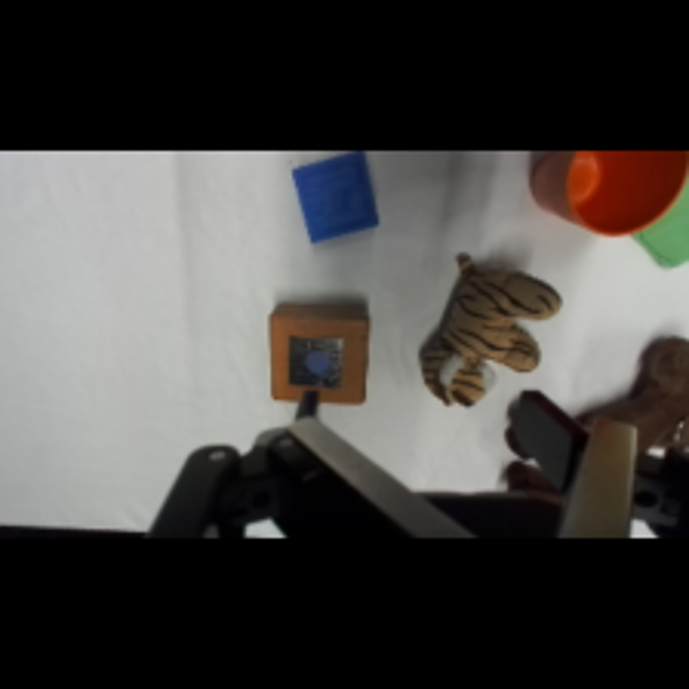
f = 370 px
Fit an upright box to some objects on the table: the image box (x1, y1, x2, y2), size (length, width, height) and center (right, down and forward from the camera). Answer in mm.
- tiger plush toy: [421, 255, 563, 406], [122, 73, 73], [120, -5, 326] mm
- orange square block: [271, 305, 369, 406], [90, 85, 38], [-21, 7, 353] mm

